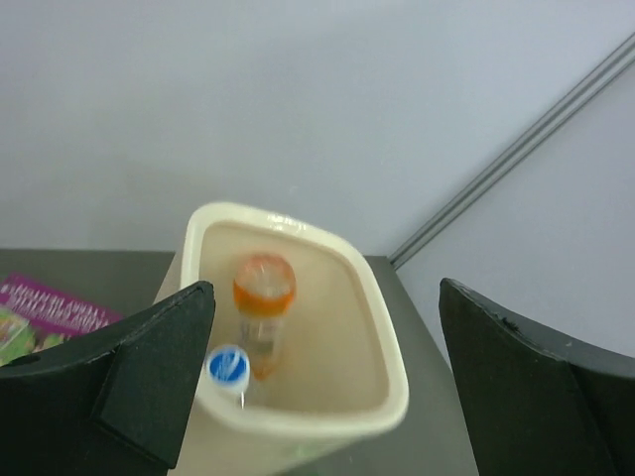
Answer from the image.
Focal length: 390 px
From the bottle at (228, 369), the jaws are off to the right as seen in the photo.
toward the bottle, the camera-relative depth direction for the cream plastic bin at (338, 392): closer
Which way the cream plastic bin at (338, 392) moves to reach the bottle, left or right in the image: left.
